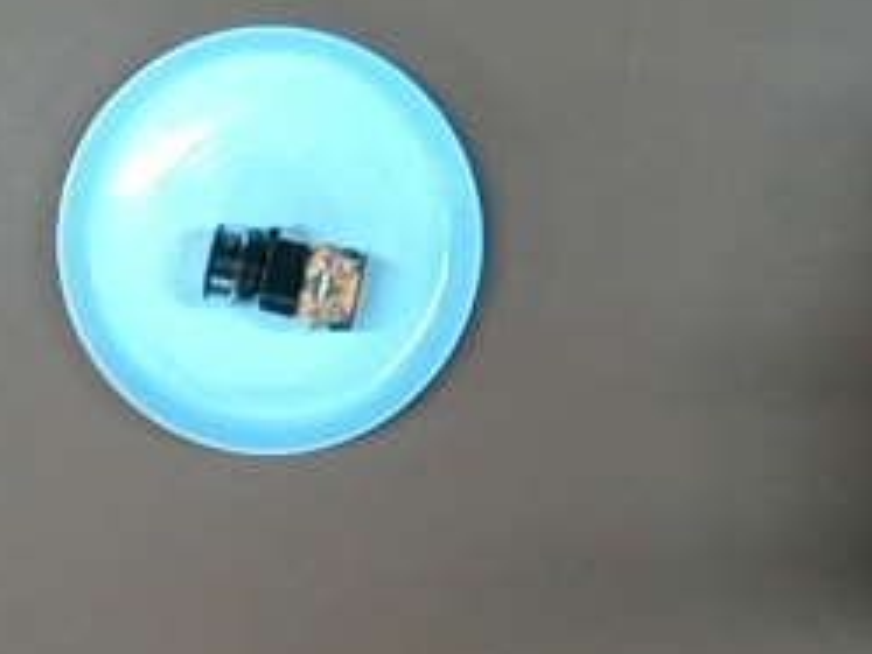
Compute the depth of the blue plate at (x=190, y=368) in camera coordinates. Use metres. About 0.614 metres
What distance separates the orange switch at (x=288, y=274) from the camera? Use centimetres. About 58.8 centimetres
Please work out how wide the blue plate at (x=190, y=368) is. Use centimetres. About 18.8 centimetres
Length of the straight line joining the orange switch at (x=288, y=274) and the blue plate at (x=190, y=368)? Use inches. About 2.5 inches
